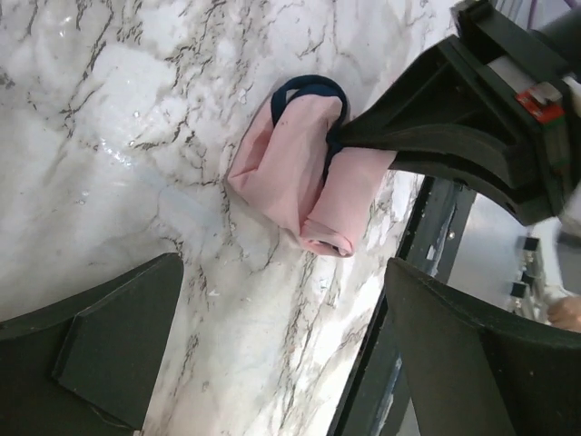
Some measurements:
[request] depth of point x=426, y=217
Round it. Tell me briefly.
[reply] From the viewpoint of this photo, point x=426, y=217 is 0.38 meters away.
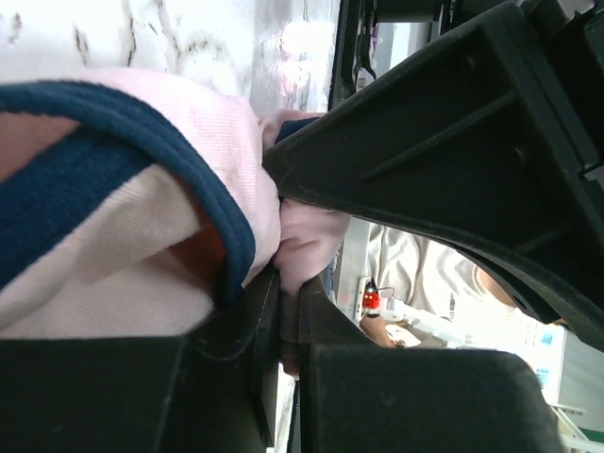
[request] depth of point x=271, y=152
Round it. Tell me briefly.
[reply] From the viewpoint of this photo, point x=271, y=152 is 0.12 meters away.
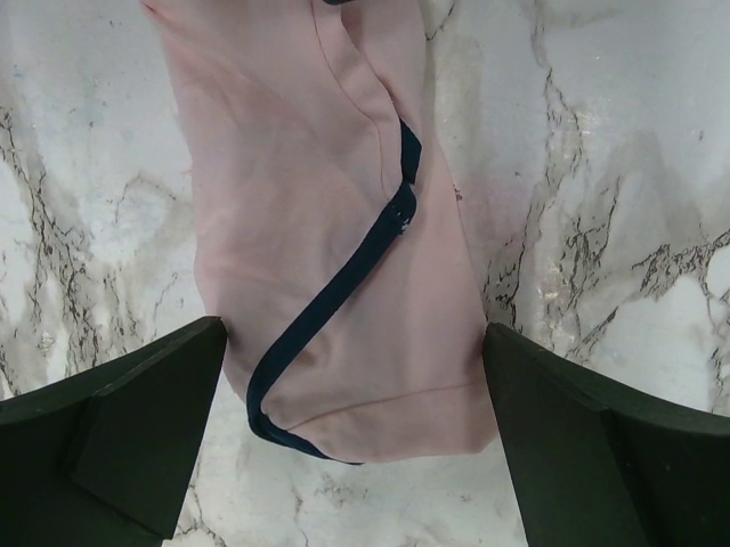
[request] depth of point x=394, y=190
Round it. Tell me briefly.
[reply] From the viewpoint of this photo, point x=394, y=190 is 0.14 meters away.
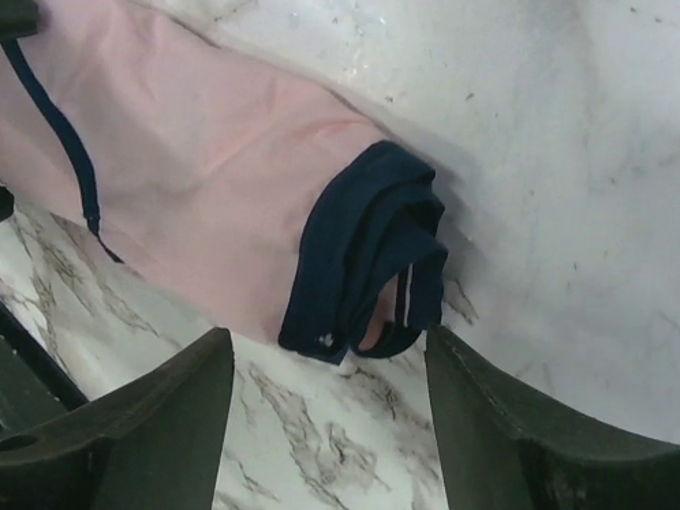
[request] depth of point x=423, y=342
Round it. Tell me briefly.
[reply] From the viewpoint of this photo, point x=423, y=342 is 0.18 meters away.
